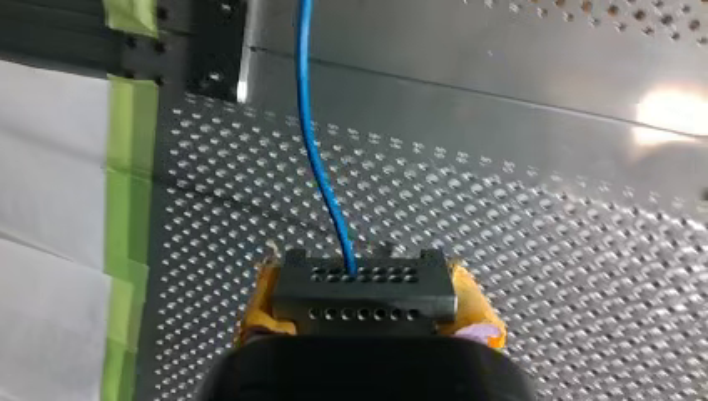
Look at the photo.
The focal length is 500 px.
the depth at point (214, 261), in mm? 520
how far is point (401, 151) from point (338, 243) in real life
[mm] 109
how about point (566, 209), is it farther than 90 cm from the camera no
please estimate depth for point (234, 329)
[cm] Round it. 54
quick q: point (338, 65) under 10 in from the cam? no
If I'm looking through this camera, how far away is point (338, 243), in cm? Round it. 49
